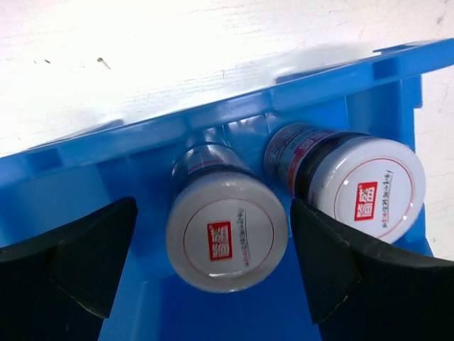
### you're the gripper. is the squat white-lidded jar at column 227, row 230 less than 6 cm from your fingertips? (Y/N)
Y

